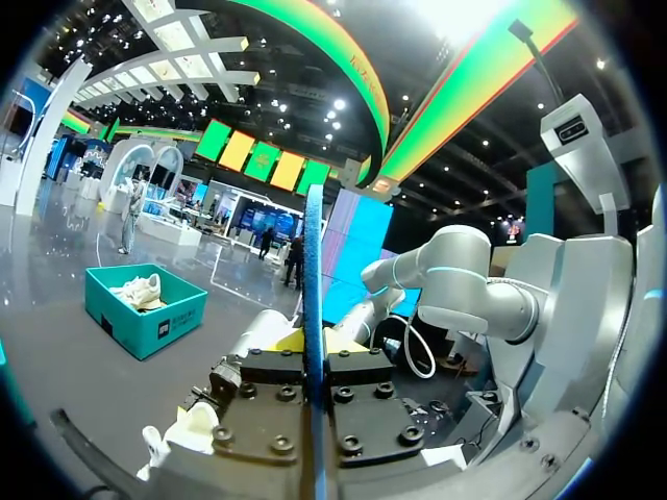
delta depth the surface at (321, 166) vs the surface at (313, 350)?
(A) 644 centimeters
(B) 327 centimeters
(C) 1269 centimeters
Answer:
A
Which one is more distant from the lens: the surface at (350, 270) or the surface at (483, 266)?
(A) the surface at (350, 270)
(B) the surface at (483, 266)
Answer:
A
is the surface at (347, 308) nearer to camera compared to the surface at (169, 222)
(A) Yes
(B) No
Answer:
A
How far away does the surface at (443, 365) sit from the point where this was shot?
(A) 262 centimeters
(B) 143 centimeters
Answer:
A
